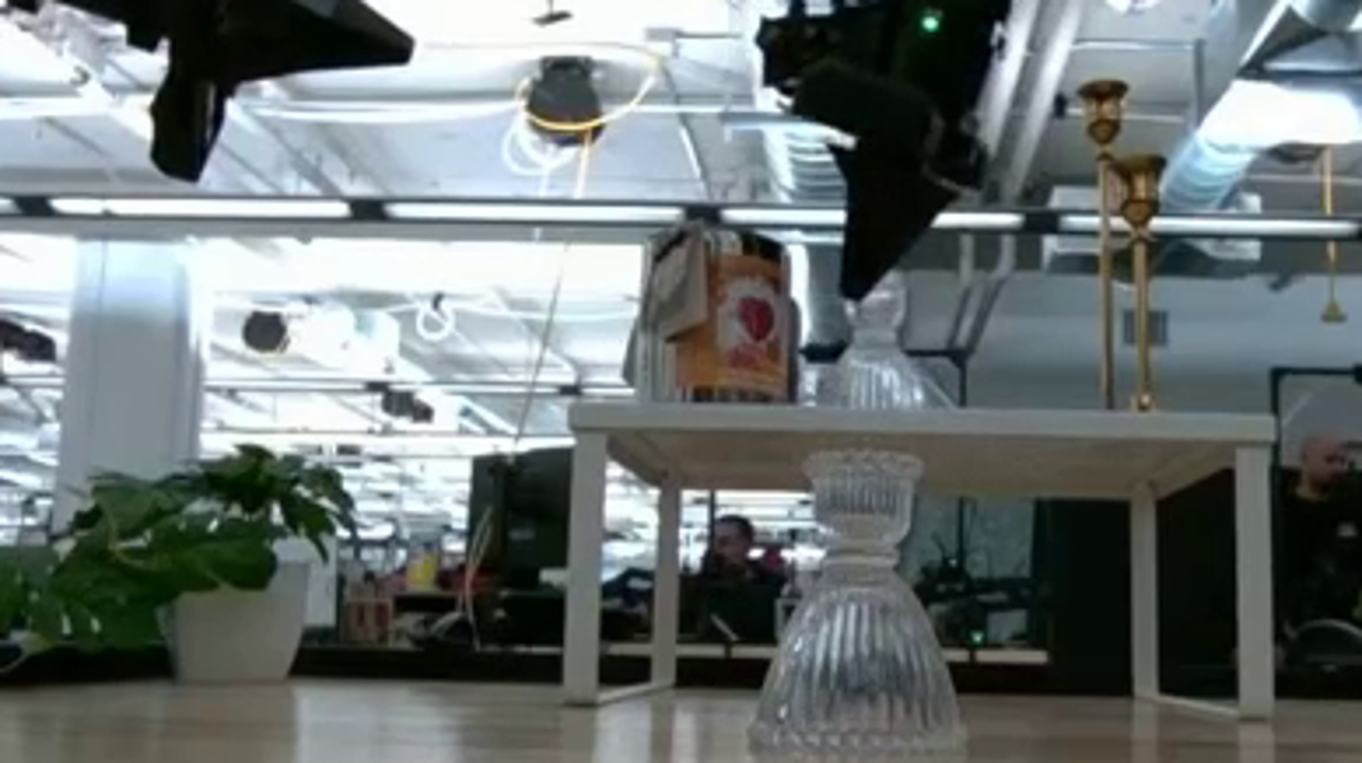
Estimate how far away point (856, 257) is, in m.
0.583
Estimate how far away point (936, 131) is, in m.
0.500
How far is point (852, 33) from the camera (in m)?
0.549
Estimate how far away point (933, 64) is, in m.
0.538
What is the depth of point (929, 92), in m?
0.542
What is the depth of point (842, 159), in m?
0.549
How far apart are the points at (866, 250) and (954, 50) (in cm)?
10.2
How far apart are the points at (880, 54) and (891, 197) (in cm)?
6.7
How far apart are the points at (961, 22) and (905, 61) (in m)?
0.031
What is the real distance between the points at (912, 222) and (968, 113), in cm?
5.7
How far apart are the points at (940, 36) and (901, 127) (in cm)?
8.2
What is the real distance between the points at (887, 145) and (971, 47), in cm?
9.3
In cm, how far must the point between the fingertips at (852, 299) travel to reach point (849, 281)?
1.1
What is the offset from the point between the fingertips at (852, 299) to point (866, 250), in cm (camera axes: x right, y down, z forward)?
0.7, -2.1, -1.9
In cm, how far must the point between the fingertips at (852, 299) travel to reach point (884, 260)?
3.0
